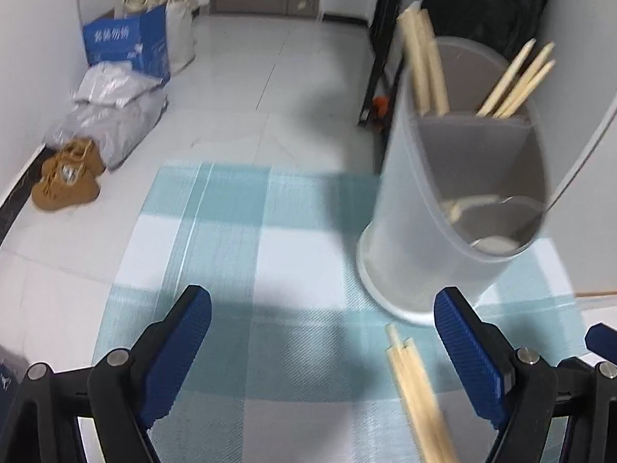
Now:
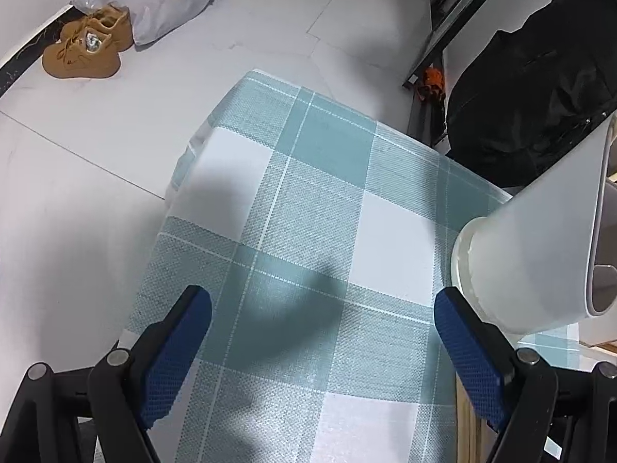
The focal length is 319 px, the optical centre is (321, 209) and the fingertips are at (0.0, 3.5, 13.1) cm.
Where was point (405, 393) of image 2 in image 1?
[330, 392]
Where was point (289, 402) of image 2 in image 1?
[213, 412]
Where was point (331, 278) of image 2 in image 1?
[237, 305]
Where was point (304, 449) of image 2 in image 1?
[233, 452]
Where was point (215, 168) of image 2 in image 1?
[137, 248]
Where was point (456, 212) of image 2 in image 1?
[363, 217]
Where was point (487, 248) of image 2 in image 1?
[379, 237]
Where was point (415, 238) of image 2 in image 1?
[318, 252]
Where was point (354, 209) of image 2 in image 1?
[253, 245]
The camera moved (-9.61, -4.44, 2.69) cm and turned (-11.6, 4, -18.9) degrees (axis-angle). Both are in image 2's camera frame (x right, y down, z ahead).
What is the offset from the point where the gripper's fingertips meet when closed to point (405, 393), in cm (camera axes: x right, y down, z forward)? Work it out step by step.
Same point in image 1: (330, 392)
Lens distortion: too large to triangulate
Depth ≈ 18.0 cm
Right of the camera ≈ 5.6 cm
Down from the camera ≈ 12.1 cm
Offset = (right, down, depth) - fingertips = (5.6, 12.1, 18.0) - (0.0, 3.5, 13.1) = (5.6, 8.6, 4.9) cm
If I closed now, would that point be between the fingertips? no
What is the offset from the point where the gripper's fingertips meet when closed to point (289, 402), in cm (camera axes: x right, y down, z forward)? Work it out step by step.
Same point in image 1: (213, 412)
Lens distortion: too large to triangulate
Depth ≈ 15.4 cm
Right of the camera ≈ -1.8 cm
Down from the camera ≈ 10.8 cm
Offset = (right, down, depth) - fingertips = (-1.8, 10.8, 15.4) - (0.0, 3.5, 13.1) = (-1.8, 7.3, 2.3) cm
If I closed now, would that point be between the fingertips? no
